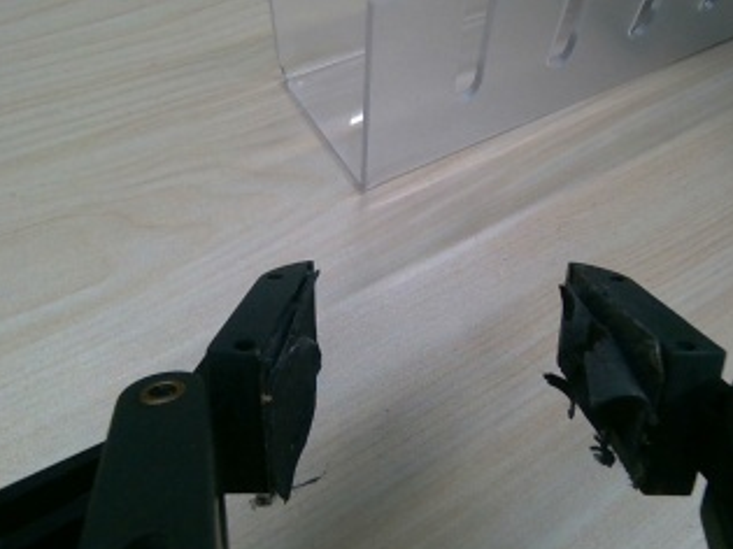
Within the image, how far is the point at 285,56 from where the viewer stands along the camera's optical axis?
201 mm

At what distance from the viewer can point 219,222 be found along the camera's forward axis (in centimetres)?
17.4

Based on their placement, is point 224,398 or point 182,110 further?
point 182,110

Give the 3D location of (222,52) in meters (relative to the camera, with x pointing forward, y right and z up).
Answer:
(0.219, -0.061, 0.095)

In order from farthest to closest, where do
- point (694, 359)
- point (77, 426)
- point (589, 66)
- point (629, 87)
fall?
point (629, 87) > point (589, 66) > point (77, 426) > point (694, 359)

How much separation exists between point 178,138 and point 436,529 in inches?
6.29

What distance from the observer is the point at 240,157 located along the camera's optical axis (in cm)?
19.0

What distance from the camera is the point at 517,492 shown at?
0.434 ft

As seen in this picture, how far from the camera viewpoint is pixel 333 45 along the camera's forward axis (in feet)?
0.689

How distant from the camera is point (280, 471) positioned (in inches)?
3.05

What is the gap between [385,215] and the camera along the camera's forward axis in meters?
0.178

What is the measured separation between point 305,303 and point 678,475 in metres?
0.066

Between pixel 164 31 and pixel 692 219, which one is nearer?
pixel 692 219

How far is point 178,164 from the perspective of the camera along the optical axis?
7.36 inches

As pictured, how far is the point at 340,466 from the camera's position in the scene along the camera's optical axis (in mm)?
135

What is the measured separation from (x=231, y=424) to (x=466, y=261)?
0.369ft

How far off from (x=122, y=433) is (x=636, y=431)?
0.236 ft

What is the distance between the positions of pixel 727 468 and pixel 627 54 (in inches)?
7.21

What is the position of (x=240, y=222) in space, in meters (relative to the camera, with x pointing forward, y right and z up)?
(0.175, -0.042, 0.018)

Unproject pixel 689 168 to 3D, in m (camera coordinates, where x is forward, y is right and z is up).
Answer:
(0.193, 0.129, 0.042)

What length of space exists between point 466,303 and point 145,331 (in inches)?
3.86

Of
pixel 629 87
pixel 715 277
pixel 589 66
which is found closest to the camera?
pixel 715 277

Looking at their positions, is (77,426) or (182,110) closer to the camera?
(77,426)
